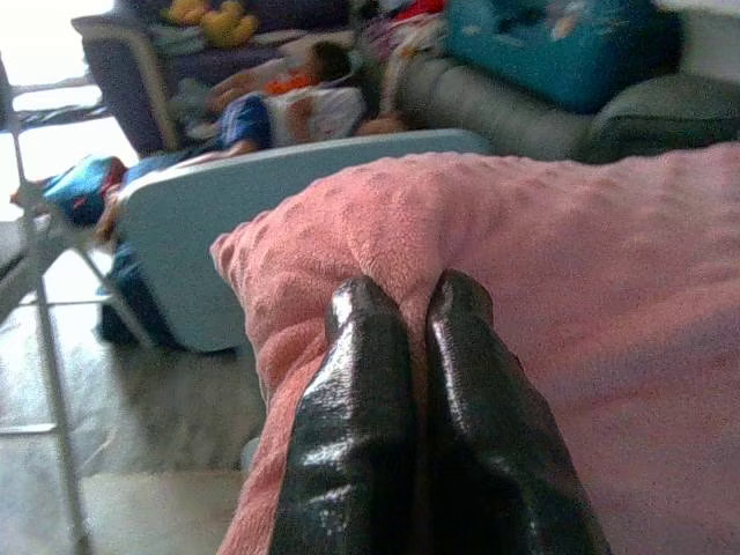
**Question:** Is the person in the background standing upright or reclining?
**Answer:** The person in the background is reclining.

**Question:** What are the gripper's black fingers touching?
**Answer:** A pink, fuzzy cloth

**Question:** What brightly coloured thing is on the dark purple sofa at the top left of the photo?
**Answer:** A yellow thing that looks like a soft toy is on the dark purple sofa.

**Question:** Camera-to-spot near column 544, row 41 range?
**Answer:** 95.1 centimeters.

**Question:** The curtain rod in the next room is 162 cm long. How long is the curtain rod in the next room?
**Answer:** 162 cm

**Question:** In three-dimensional space, how far apart are the spot at column 332, row 305 and the spot at column 607, row 308?
**Answer:** 6.5 centimeters.

